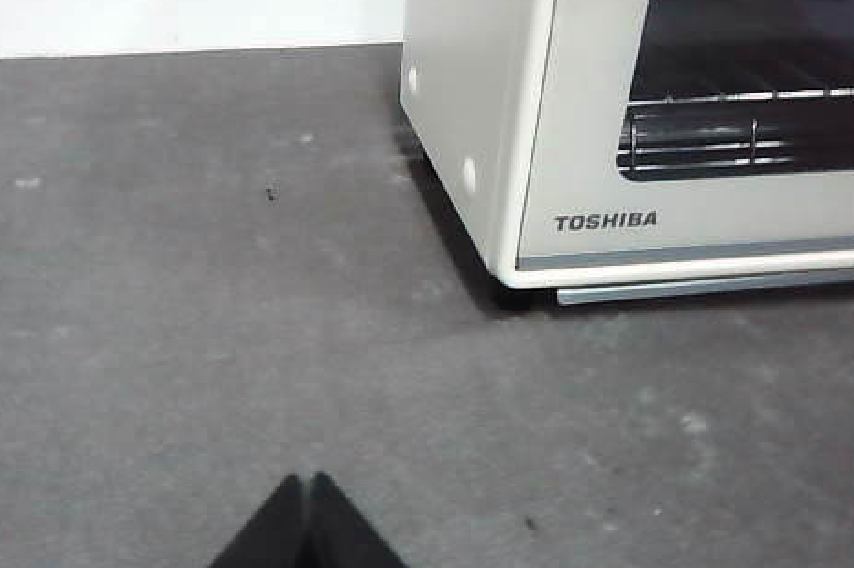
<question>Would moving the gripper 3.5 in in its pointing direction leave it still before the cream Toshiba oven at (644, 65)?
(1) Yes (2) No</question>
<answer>(1)</answer>
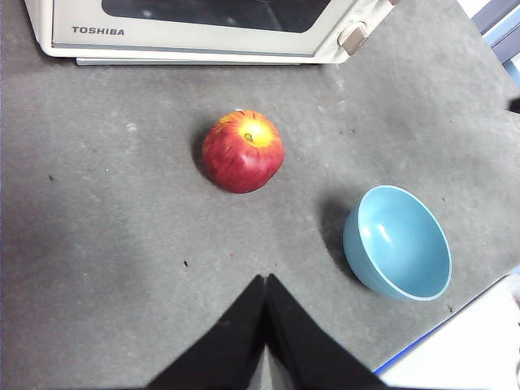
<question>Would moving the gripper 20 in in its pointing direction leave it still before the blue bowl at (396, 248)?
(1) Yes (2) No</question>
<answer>(2)</answer>
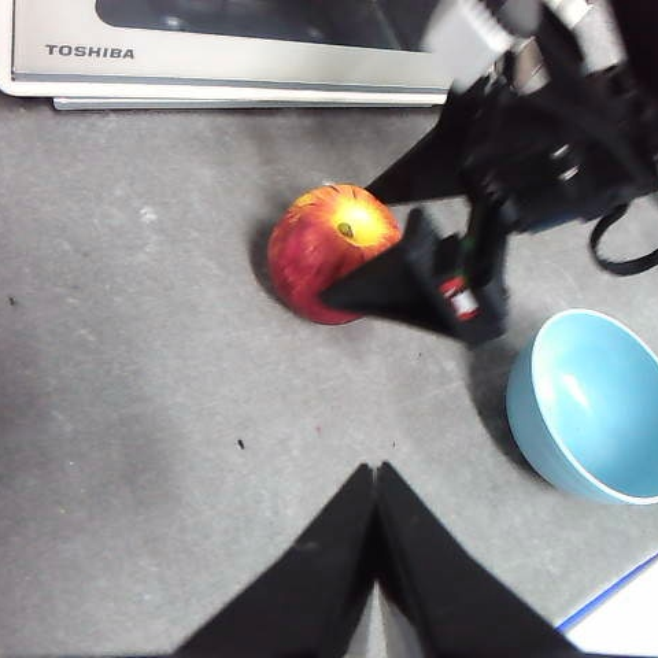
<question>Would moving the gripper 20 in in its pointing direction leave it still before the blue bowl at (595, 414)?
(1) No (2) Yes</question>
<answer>(1)</answer>
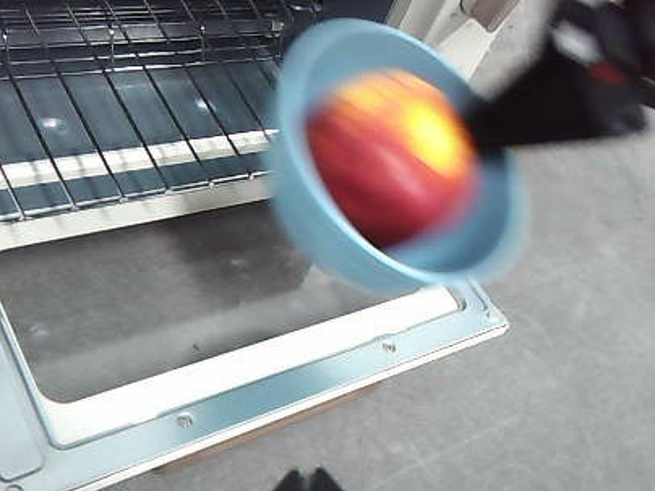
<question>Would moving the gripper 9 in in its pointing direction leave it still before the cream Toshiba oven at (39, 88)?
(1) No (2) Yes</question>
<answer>(2)</answer>
